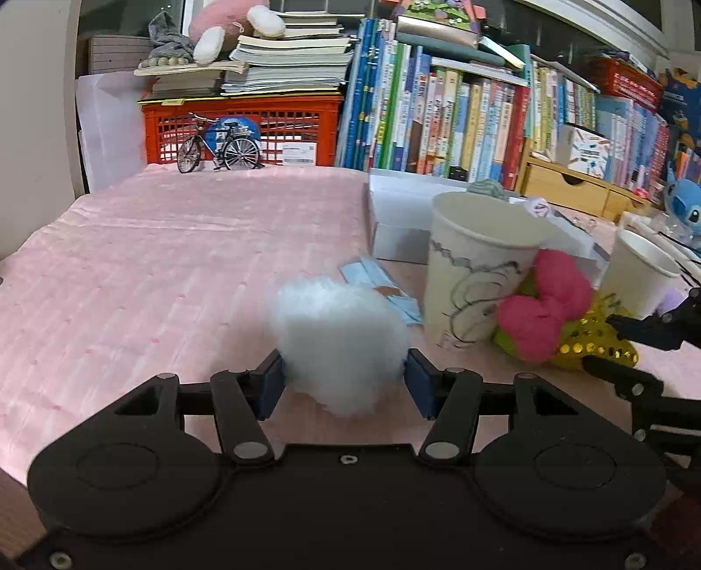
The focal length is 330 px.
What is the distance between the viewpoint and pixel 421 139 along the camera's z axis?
1.879ft

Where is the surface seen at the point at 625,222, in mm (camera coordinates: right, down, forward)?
(640, -124, 546)

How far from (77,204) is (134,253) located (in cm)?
21.9

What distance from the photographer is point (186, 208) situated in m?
0.364

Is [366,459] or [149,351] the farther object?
[149,351]

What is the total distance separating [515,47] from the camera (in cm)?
48.6

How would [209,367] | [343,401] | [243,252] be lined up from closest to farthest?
[343,401]
[209,367]
[243,252]

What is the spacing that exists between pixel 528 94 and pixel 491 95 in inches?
2.94

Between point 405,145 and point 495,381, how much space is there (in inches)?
19.71

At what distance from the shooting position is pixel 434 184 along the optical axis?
472 millimetres

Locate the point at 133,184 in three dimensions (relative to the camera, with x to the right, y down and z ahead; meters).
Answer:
(-0.359, -0.154, 0.445)

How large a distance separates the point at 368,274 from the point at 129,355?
18.4 cm

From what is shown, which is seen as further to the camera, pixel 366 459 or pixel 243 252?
pixel 243 252

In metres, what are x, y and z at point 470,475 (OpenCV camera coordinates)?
(0.023, 0.038, 0.051)

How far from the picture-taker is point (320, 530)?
0.131ft

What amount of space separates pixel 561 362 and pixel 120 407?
234 mm

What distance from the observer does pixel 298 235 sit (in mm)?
324

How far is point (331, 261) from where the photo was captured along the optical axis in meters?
0.288

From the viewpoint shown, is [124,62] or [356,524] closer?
[356,524]

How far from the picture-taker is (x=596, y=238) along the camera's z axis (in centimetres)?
45.4

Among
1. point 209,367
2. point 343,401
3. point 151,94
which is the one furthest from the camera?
point 151,94

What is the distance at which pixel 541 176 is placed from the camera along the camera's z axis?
55.4cm

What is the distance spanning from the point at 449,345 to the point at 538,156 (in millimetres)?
550
